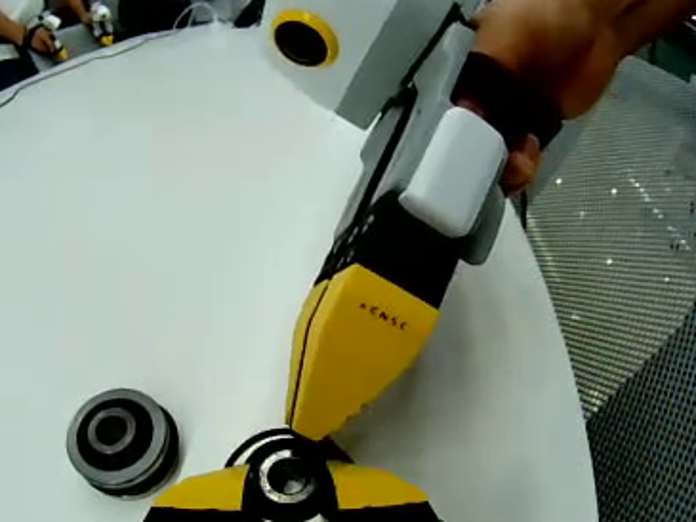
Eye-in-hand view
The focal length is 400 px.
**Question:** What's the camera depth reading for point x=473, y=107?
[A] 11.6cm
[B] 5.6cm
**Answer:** A

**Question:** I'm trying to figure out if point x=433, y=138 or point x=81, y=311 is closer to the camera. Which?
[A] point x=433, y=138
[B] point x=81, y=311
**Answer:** A

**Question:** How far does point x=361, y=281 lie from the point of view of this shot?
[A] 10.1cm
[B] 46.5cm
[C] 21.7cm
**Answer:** A

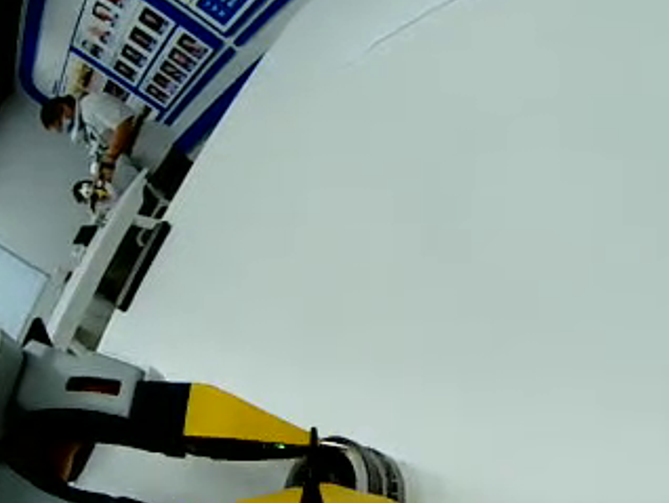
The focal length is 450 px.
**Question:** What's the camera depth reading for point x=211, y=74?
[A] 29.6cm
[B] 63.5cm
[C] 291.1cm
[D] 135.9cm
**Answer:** C

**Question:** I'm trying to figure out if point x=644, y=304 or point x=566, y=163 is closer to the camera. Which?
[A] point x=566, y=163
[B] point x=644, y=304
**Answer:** B

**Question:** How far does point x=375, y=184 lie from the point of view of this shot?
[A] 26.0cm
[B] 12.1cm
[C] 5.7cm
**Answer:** A

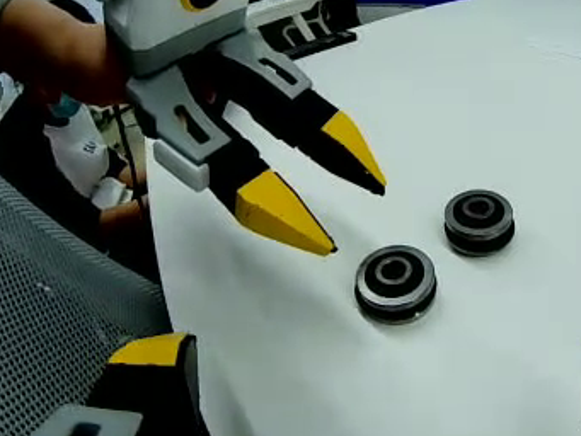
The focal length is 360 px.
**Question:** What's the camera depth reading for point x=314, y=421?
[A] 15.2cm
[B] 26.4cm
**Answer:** A

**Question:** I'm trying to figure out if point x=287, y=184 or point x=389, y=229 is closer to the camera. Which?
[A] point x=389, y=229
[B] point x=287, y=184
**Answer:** B

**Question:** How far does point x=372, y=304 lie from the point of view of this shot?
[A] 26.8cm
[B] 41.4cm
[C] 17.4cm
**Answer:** C

